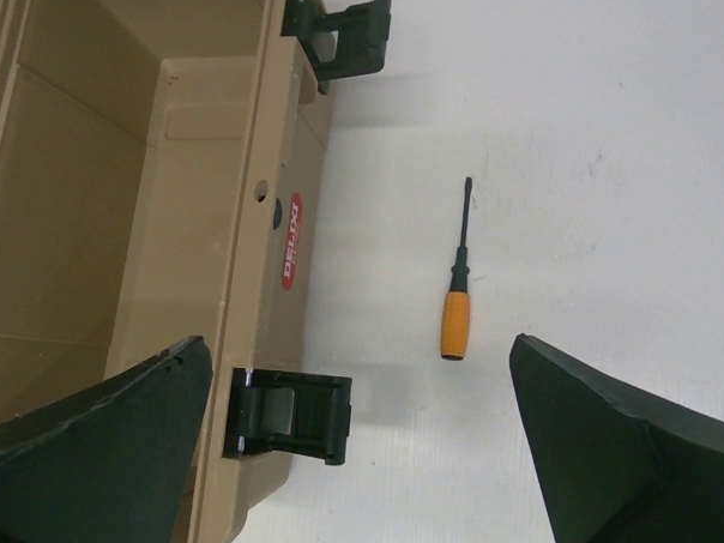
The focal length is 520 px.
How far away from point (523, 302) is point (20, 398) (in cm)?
40.8

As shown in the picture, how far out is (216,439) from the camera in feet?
0.93

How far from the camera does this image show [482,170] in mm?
457

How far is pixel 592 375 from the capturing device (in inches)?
4.10

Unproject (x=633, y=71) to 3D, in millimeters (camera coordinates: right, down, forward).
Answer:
(234, -173, 444)

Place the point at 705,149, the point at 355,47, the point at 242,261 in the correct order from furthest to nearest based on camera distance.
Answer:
the point at 705,149
the point at 355,47
the point at 242,261

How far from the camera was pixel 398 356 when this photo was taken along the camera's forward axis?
0.44 metres

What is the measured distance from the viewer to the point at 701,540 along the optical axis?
0.07 metres

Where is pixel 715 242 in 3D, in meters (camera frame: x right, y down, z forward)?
(0.278, -0.023, 0.403)

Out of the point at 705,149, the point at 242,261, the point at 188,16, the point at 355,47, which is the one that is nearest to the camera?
the point at 242,261

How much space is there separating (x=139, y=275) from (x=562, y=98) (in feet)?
1.41

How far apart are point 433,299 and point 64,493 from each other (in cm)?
38.3

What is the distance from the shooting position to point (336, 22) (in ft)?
1.18

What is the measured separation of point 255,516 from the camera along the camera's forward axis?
44.2cm

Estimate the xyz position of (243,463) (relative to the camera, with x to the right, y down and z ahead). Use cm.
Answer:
(-6.5, 10.5, 28.2)

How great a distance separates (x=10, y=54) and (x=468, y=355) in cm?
42.1

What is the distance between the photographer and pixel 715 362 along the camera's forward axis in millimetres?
387

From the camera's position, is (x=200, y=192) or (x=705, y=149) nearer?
(x=705, y=149)

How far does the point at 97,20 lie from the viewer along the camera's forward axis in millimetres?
456

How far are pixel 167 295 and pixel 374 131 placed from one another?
25.4 cm

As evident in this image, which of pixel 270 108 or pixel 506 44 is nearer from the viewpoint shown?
pixel 270 108

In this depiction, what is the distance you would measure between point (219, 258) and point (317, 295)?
105 millimetres

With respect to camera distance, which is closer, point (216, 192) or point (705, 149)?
point (705, 149)
